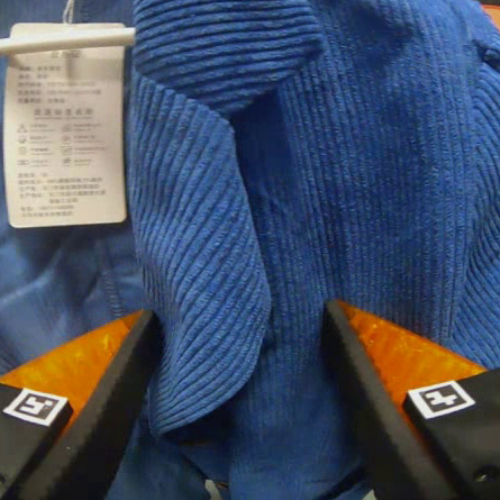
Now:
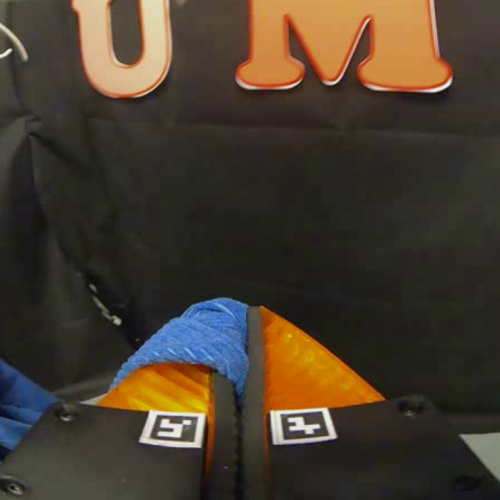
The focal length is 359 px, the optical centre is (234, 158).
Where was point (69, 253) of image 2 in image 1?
hidden
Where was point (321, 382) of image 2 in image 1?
on the gripper
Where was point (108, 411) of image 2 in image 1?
on the gripper
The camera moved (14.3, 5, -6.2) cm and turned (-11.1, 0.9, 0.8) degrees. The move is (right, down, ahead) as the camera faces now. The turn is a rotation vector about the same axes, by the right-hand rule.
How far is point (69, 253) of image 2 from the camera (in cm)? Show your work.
Match in image 1: hidden, so can't triangulate
Depth by eye ≈ 98.2 cm
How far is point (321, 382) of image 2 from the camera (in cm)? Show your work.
Match in image 1: it moves with the camera, so can't triangulate
Depth by eye ≈ 8.3 cm
